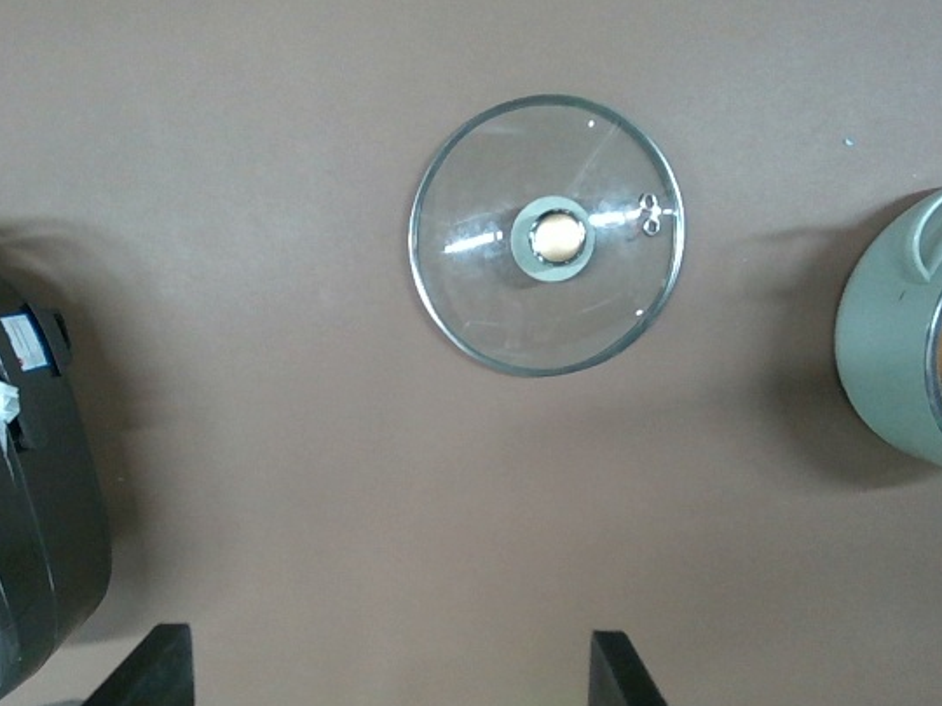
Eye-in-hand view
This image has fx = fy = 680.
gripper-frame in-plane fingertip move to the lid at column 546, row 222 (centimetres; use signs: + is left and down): [-10.0, -18.1]
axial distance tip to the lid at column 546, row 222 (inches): 15.5
